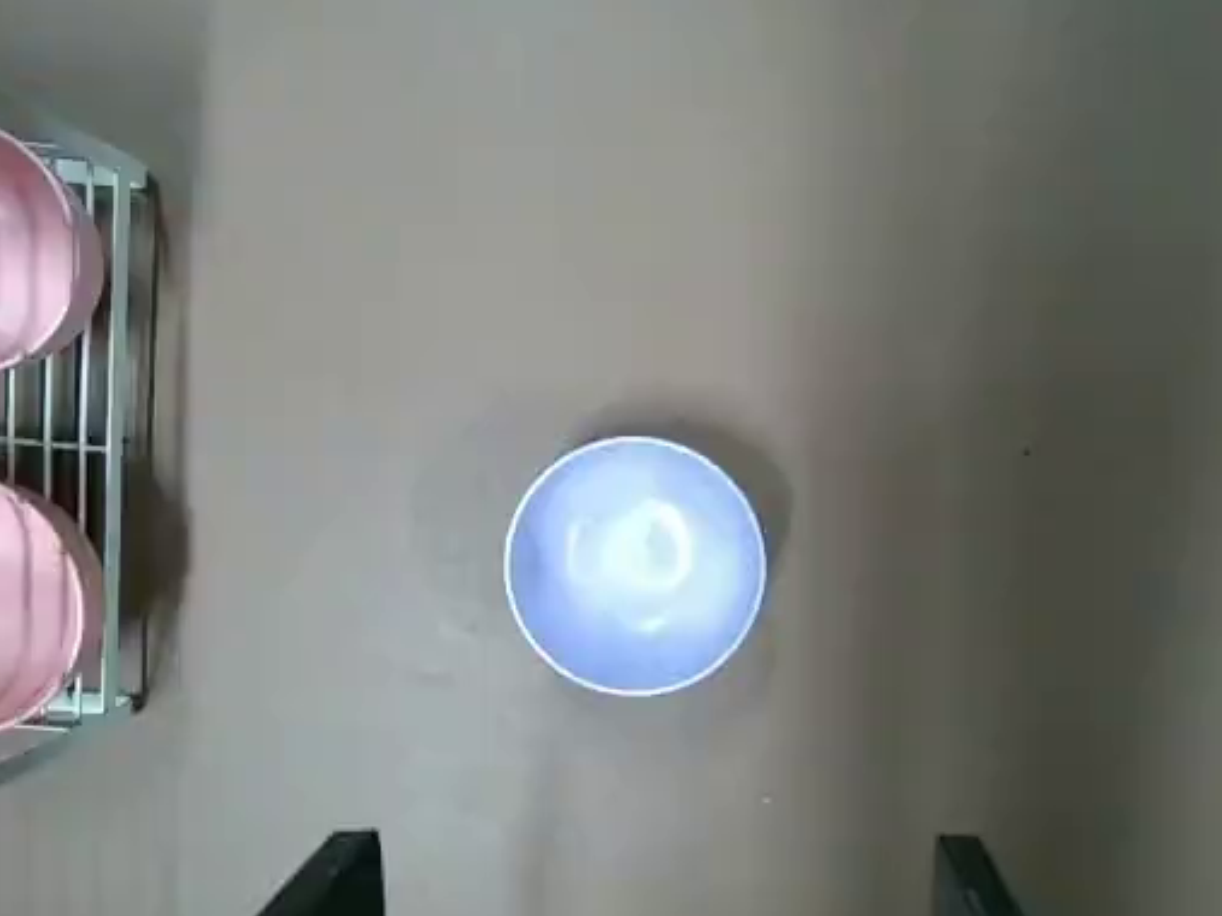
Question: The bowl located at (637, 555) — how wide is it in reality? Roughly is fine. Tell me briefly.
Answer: About 14 centimetres, judging by the image.

